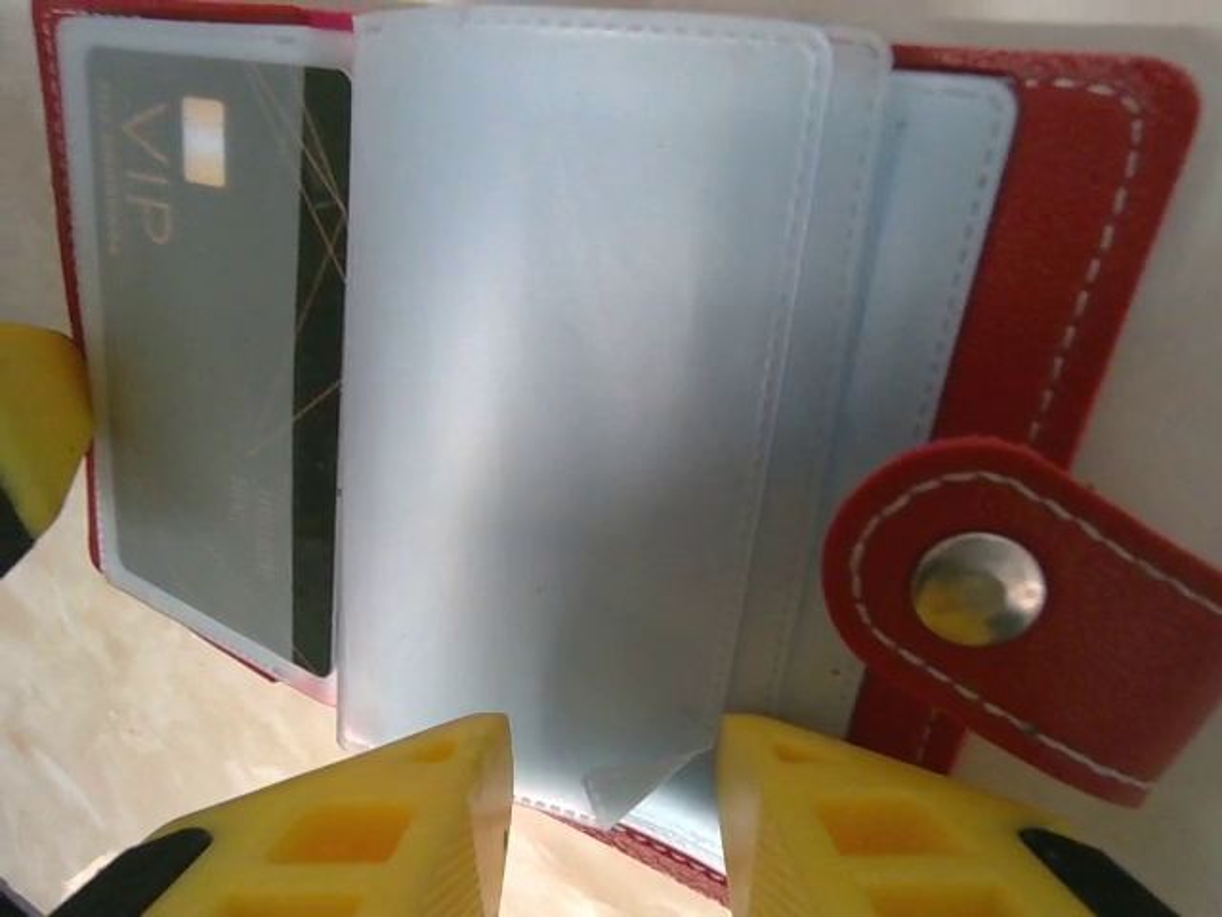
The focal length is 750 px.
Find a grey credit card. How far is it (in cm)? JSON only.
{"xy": [218, 153], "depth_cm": 10.2}
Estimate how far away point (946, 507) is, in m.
0.064
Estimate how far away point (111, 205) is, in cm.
11.5
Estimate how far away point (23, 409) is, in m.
0.111
